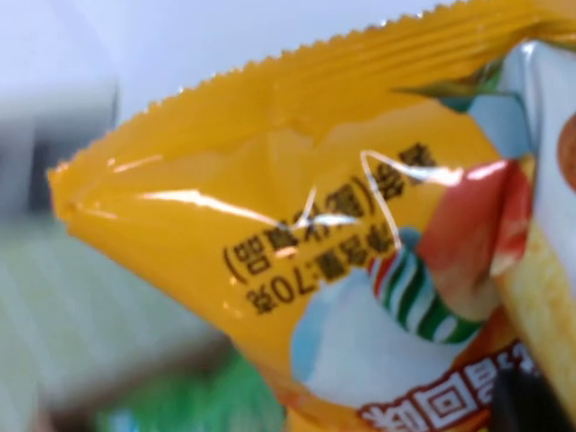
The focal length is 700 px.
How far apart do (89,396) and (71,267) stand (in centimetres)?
26.3

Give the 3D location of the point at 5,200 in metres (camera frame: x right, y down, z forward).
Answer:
(-0.301, -0.016, 0.771)

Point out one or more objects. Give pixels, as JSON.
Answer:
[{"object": "orange bag", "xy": [329, 253]}]

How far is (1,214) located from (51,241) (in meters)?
0.168

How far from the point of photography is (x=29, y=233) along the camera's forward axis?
0.645 metres

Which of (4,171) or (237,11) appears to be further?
(4,171)

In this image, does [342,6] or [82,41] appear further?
[82,41]

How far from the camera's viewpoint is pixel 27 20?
2.413 ft

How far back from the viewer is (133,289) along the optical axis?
63.8 cm

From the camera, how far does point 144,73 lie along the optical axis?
660 mm

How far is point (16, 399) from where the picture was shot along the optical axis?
534 mm

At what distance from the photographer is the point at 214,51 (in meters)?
0.577

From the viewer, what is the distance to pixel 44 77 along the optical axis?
689 millimetres

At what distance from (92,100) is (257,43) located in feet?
0.778

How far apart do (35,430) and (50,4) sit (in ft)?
1.759

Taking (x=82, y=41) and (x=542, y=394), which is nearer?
(x=542, y=394)

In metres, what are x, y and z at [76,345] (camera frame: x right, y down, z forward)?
(-0.172, 0.105, 0.581)

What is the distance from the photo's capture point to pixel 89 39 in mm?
718
